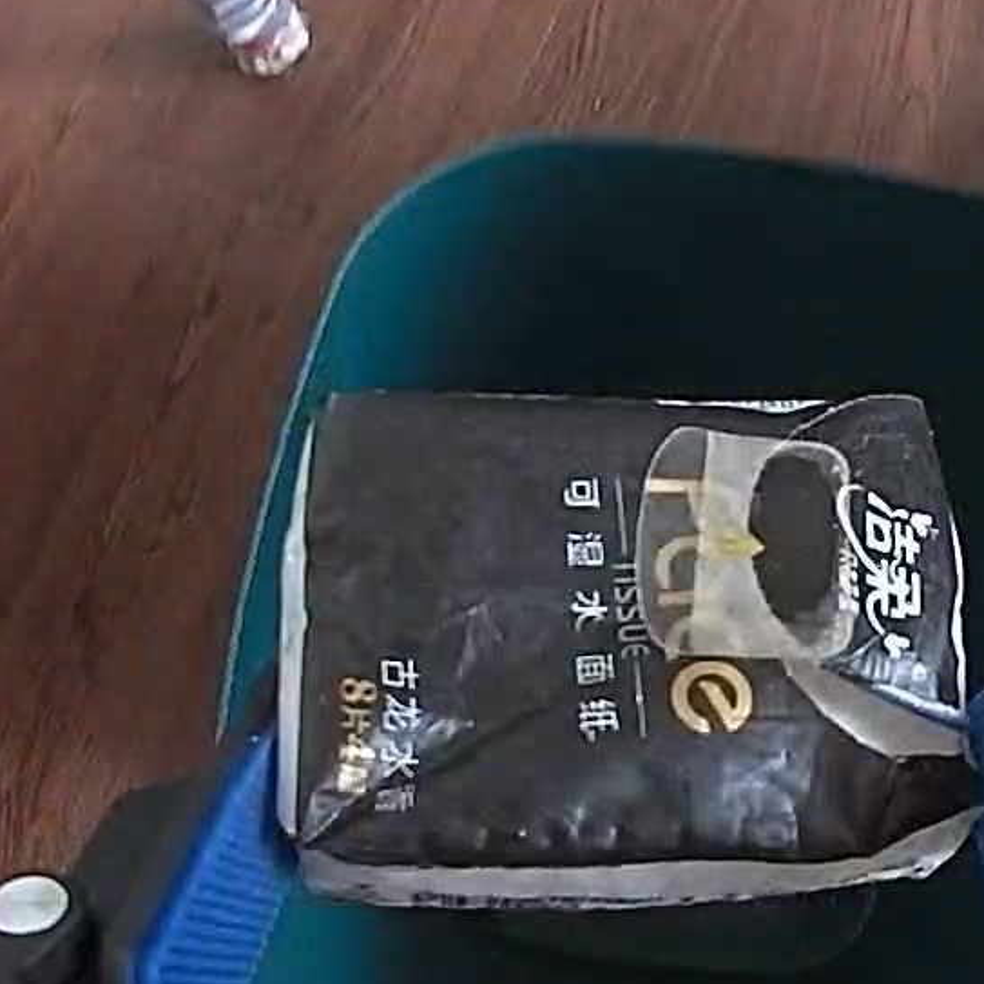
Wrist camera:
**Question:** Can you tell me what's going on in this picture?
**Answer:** A black tissue pack with white and gold lettering sits between the blue jaws of a gripper, over a dark teal container on a reddish-brown wood-look floor.

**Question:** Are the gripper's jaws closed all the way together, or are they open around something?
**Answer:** The jaws are open around a pack rather than fully closed together.

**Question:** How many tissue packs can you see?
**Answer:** There is one tissue pack.

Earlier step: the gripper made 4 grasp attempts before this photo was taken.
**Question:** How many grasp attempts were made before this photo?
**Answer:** 4 attempts

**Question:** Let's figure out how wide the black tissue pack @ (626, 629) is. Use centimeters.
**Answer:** Approximately 7.0 cm

